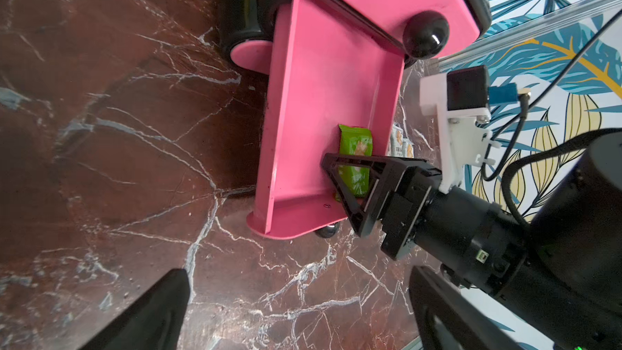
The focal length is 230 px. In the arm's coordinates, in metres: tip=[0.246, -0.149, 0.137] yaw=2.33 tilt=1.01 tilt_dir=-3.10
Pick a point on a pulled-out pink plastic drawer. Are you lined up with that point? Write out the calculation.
Pulled-out pink plastic drawer: at (319, 110)
Where the gripper would land if it went straight down: (182, 241)
Gap right in the picture ~ 0.095 m
Gap up in the picture ~ 0.109 m
Picture right, in the arm's axes = (cos(yaw), sin(yaw)) = (cos(2.33), sin(2.33)) = (-0.688, 0.725)
Picture up, in the arm's axes = (-sin(yaw), cos(yaw)) = (-0.725, -0.688)
Move = gap right * picture right + gap up * picture up = 0.095 * (-0.688, 0.725) + 0.109 * (-0.725, -0.688) = (-0.144, -0.006) m
New position = tip + move = (0.246, -0.149) + (-0.144, -0.006) = (0.102, -0.155) m
Length of the move = sqrt((-0.144)**2 + (-0.006)**2) = 0.144 m
Lined up (within 0.02 m)? 0.144 >= 0.02, so no
